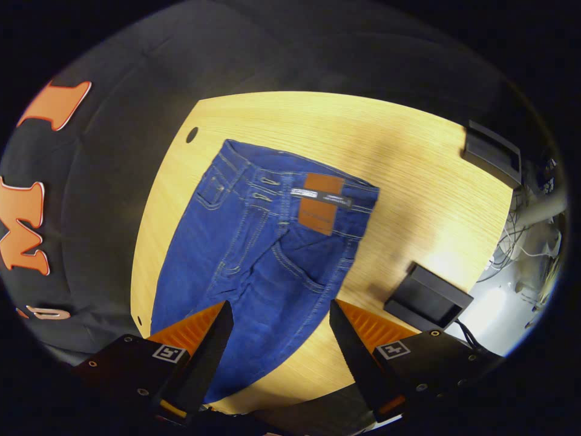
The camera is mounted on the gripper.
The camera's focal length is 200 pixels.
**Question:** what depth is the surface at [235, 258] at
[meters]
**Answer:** 0.262 m

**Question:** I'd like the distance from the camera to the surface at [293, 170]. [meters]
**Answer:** 0.247 m

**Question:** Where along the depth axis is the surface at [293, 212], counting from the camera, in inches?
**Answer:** 8.5 in

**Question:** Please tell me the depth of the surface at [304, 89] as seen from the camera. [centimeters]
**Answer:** 60.2 cm

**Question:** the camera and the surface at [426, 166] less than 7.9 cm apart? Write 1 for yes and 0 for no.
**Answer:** 0

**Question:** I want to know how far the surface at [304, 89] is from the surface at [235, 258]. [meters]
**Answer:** 0.734 m

